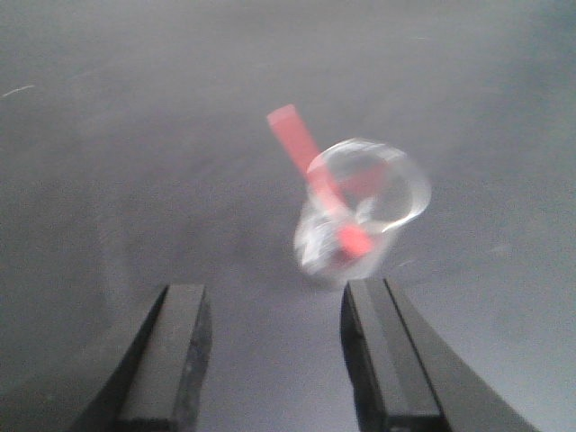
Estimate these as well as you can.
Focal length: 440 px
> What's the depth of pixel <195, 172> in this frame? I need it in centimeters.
The depth is 32.0 centimeters.
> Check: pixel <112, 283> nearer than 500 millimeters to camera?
yep
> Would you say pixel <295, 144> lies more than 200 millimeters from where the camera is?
yep
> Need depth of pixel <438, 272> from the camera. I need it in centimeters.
Its depth is about 28.9 centimeters.
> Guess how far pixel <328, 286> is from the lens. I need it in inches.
The depth is 10.8 inches.
